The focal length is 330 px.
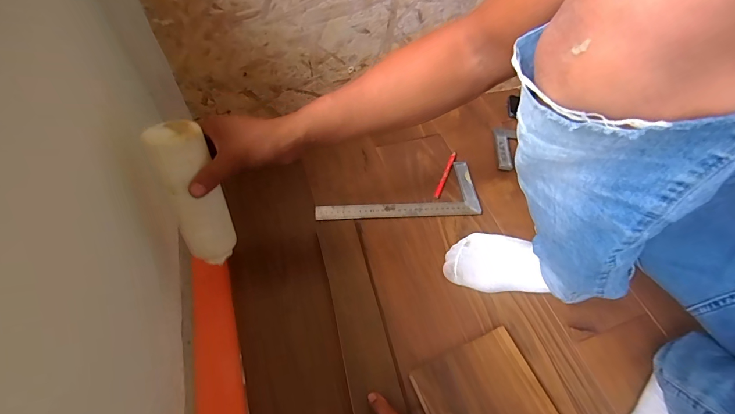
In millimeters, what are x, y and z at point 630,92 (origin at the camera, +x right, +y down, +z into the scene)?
(151, -66, 191)

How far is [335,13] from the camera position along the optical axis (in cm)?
54.0

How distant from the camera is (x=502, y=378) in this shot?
0.447 metres

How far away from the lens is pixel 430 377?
0.435 metres

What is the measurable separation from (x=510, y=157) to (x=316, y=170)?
40.0 cm

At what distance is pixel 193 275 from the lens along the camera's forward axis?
51.1 cm

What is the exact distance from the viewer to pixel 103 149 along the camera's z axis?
0.567 metres

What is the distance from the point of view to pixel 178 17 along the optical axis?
47.2 cm

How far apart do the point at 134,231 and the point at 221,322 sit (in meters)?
0.335

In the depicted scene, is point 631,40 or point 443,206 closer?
point 631,40

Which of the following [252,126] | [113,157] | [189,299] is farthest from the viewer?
[113,157]

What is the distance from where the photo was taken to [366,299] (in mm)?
493

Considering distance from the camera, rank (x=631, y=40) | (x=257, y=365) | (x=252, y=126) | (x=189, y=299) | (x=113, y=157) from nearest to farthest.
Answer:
(x=631, y=40) → (x=252, y=126) → (x=257, y=365) → (x=189, y=299) → (x=113, y=157)

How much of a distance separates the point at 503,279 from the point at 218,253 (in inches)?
16.48

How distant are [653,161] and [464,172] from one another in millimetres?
435

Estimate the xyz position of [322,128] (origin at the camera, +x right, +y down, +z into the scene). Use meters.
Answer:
(-0.054, -0.094, 0.402)

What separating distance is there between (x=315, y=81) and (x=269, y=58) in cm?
9.5

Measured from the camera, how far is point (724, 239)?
0.299 m

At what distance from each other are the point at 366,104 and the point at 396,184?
0.875 feet

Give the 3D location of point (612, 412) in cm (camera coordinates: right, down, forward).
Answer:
(33.0, 27.6, 44.9)

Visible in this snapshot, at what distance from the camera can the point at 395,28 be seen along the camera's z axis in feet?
1.949

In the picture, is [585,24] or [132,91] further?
[132,91]
